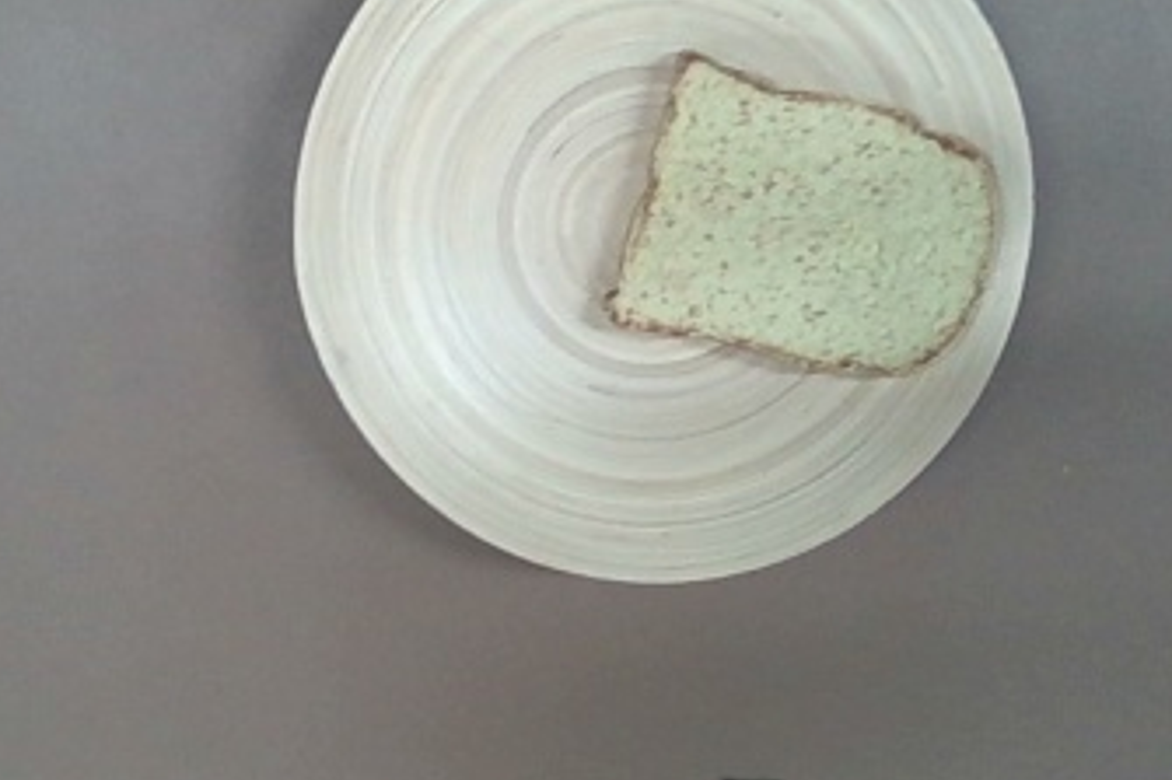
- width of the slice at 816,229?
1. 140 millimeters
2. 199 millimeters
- 1.
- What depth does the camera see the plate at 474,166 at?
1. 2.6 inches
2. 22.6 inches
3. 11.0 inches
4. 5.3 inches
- 2.
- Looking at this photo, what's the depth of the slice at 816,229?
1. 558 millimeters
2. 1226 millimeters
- 1.
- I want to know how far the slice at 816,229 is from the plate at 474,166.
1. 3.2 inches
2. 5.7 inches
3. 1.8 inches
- 2.
